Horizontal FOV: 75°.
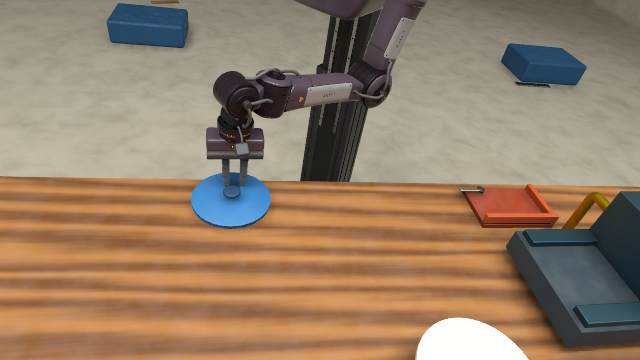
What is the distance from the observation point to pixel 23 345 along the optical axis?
59.7 centimetres

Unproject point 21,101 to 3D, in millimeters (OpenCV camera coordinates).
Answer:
(-1778, -468, 2470)

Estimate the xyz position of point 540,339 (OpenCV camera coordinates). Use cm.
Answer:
(38.8, 28.0, 72.9)

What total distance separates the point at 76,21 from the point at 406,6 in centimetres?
345.8

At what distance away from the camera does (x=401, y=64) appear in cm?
367.8

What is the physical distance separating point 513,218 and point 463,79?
9.817 feet

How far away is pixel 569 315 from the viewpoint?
0.694 metres

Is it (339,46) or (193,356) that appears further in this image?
(339,46)

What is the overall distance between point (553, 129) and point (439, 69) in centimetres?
108.3

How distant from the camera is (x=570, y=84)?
385.0 cm

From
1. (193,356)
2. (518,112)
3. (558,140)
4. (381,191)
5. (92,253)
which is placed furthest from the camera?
(518,112)

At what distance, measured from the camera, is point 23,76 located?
2.674 meters

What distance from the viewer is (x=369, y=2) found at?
948mm

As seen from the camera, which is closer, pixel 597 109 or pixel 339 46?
pixel 339 46

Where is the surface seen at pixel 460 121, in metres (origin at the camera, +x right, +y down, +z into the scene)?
(1.035, -0.431, 3.055)

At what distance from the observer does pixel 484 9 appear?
5378 millimetres

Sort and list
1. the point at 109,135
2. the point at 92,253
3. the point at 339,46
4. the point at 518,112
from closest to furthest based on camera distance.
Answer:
the point at 92,253
the point at 339,46
the point at 109,135
the point at 518,112

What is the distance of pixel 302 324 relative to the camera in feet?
2.248

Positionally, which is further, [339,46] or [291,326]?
[339,46]

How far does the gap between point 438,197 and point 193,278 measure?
58.1 centimetres

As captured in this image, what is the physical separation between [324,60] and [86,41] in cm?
267.2

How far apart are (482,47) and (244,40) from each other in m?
2.451

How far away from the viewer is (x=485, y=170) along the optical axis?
8.614ft
